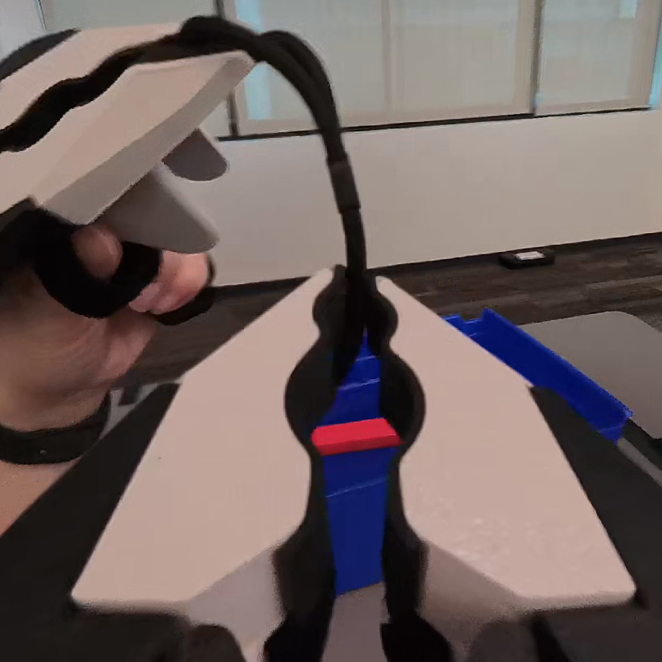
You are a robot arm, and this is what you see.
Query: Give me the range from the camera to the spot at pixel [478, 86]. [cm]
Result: 287.5 cm
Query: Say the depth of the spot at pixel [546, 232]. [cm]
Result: 320.3 cm
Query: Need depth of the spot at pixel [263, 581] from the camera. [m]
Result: 0.069 m
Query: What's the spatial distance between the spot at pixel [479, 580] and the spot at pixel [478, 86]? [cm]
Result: 317.1 cm
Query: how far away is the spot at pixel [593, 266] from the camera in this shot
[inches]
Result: 119.5 in
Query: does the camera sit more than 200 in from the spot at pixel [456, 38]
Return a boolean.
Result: False
